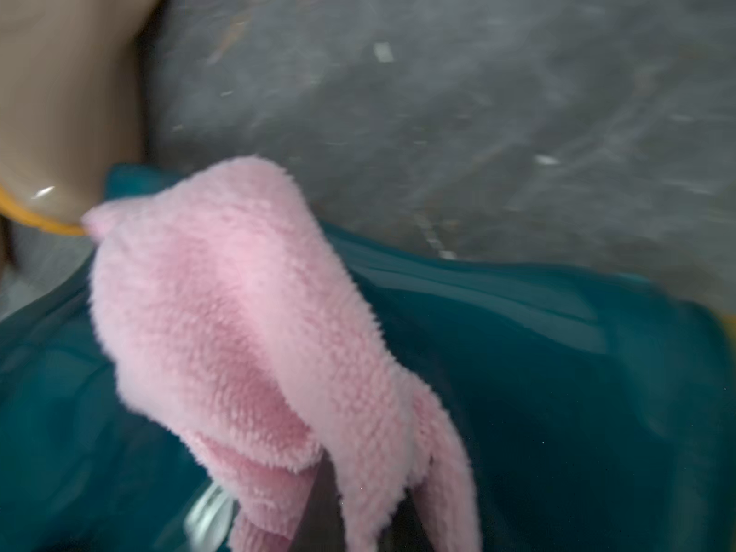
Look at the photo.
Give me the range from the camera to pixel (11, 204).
143mm or so.
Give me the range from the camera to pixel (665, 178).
105mm or so.
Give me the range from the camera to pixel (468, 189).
130mm or so.
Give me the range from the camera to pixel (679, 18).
100mm or so.
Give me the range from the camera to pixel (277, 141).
167mm or so.
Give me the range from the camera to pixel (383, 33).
138mm or so.
